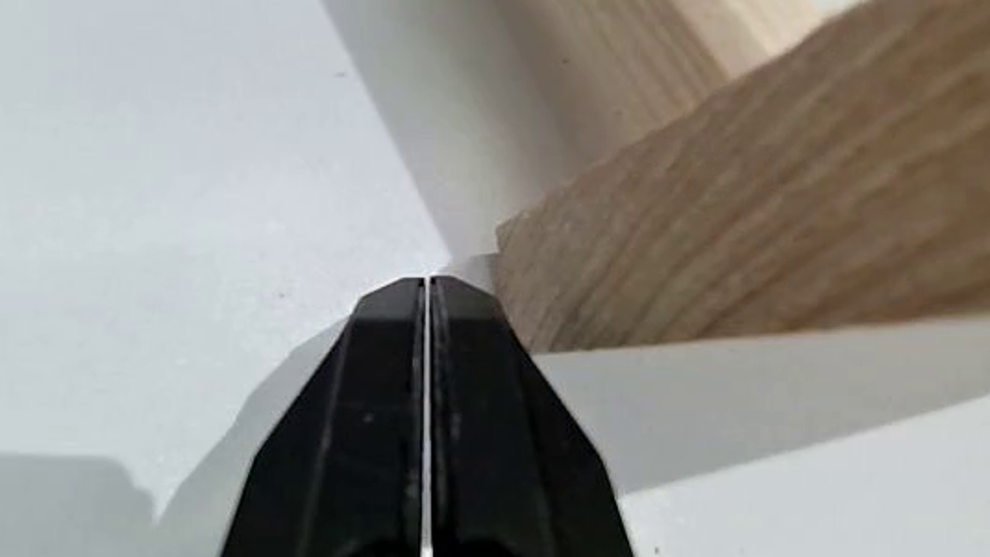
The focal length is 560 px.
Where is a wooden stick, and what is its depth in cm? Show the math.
Pixel: (842, 187)
Edge pixels: (745, 78), (891, 319)
Size in pixels = sqrt((891 - 745)**2 + (319 - 78)**2) = 282 px
True size ~ 2.6 cm
Distance = focal length * true size / size in pixels = 560 * 2.6 / 282 = 5.2 cm
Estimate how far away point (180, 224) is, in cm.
10.3
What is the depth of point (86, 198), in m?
0.10
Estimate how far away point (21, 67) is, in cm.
10.5
